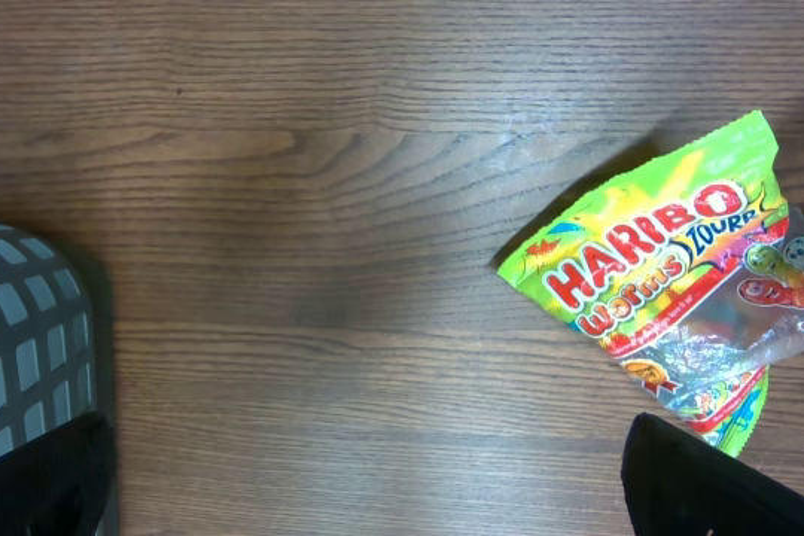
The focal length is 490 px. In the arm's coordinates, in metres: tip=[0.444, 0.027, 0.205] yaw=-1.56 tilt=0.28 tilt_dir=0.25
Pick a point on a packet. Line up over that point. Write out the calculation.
Packet: at (679, 267)
Spot straight below the gripper: (384, 262)
Error right in the image ≈ 0.162 m
Error up in the image ≈ 0.006 m
Image right, in the arm's axes = (cos(yaw), sin(yaw)) = (cos(-1.56), sin(-1.56)) = (0.011, -1.000)
Image up, in the arm's axes = (-sin(yaw), cos(yaw)) = (1.000, 0.011)
Move = error right × image right + error up × image up = 0.162 × (0.011, -1.000) + 0.006 × (1.000, 0.011) = (0.008, -0.162) m
New position = tip + move = (0.444, 0.027) + (0.008, -0.162) = (0.452, -0.135) m
Length of the move = √(0.008² + (-0.162)²) = 0.162 m
Already lined up (within 0.02 m)? 0.162 ≥ 0.02, so no
